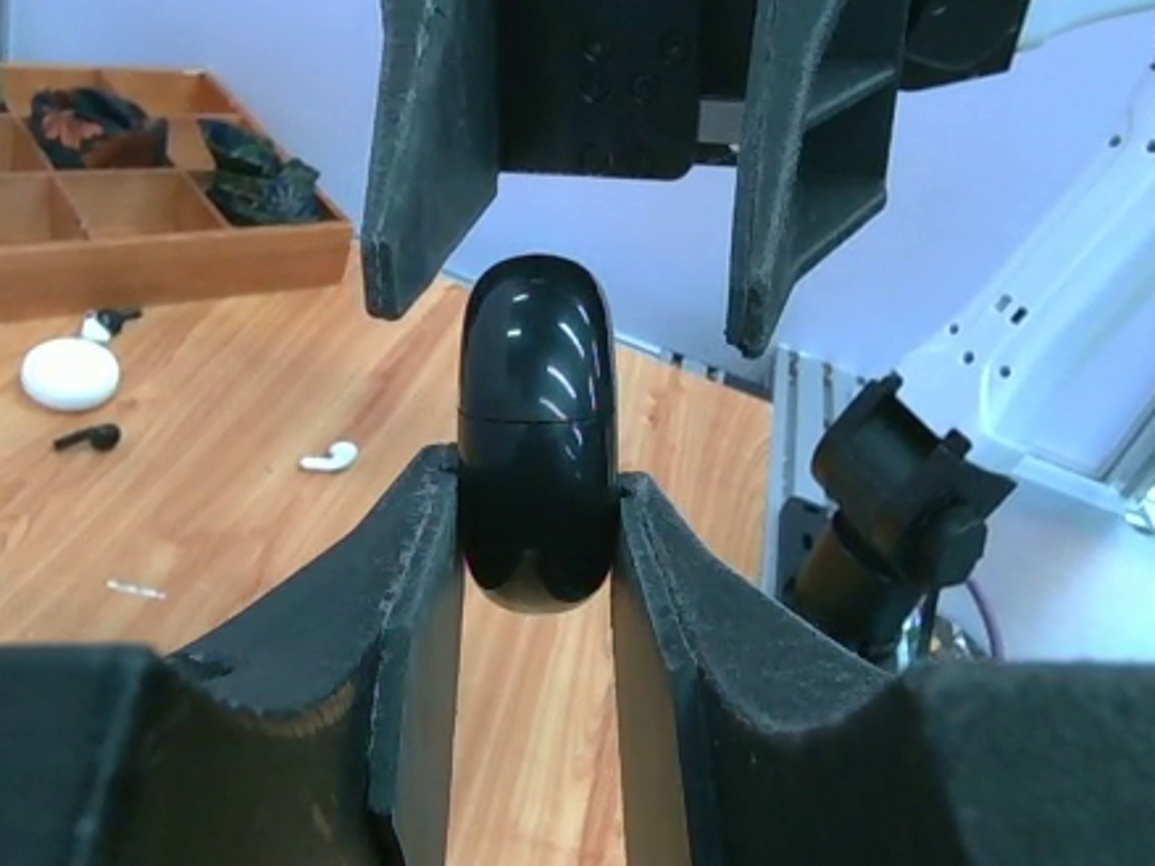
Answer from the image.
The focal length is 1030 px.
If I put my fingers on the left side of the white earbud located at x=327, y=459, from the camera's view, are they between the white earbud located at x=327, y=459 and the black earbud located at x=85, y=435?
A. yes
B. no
A.
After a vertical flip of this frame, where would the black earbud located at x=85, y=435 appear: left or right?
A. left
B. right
A.
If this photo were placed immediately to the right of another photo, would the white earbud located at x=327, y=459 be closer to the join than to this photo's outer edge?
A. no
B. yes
B.
